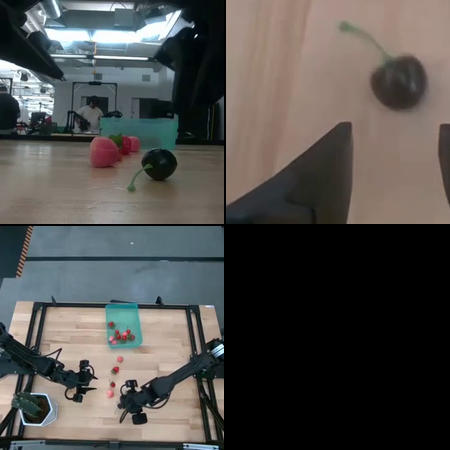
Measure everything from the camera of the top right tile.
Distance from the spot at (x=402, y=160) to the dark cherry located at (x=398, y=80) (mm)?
41 mm
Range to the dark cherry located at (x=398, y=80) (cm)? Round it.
14 cm
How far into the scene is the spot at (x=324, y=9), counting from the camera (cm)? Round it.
17 cm
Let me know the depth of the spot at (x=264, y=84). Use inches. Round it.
7 in
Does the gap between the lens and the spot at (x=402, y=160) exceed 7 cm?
Yes
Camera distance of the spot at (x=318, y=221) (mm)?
66 mm
